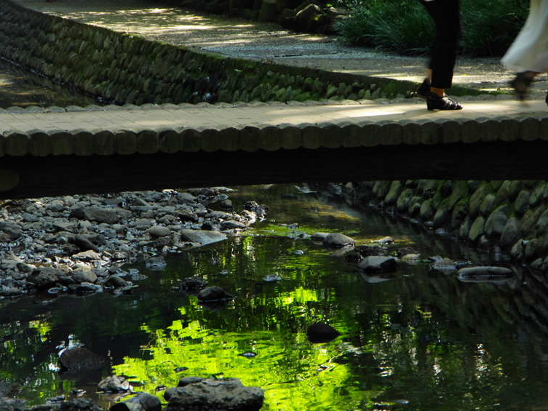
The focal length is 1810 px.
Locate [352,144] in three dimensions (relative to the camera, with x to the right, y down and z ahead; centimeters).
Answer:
(42, -33, 965)

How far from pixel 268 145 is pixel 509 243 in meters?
6.10

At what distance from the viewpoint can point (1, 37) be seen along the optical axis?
4703 centimetres

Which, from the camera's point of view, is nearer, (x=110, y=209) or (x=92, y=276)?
(x=92, y=276)

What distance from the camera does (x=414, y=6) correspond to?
1074 inches

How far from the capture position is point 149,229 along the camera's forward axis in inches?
667

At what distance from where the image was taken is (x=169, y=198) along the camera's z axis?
765 inches

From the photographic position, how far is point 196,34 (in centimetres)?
3418

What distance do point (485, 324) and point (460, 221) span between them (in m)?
4.37

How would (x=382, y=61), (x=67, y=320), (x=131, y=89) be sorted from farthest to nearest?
(x=131, y=89) → (x=382, y=61) → (x=67, y=320)

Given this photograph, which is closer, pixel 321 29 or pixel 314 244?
pixel 314 244

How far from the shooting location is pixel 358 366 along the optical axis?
1077cm

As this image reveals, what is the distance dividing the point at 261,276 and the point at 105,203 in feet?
14.7

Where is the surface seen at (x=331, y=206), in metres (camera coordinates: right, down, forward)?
(0.62, 0.01, 19.57)

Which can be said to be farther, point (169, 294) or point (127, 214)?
point (127, 214)

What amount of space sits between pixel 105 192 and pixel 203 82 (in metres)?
18.0

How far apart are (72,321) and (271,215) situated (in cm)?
670

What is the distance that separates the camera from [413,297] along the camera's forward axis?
1342 cm

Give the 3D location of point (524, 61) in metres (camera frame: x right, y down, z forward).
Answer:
(1.49, -0.86, 10.78)

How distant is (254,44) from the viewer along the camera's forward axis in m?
30.3

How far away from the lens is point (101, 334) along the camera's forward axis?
11925 mm

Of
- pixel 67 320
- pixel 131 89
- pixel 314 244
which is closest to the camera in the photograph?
pixel 67 320

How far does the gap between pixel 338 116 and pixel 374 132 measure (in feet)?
3.56
